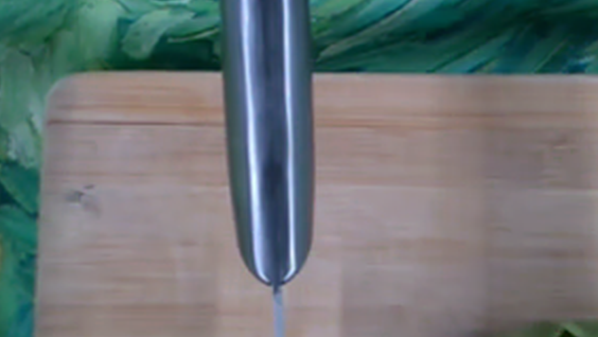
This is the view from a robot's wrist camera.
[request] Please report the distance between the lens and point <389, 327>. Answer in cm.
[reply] about 32.7 centimetres
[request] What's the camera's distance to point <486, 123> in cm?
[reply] about 33.5 centimetres
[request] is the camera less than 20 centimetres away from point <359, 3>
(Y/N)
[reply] N
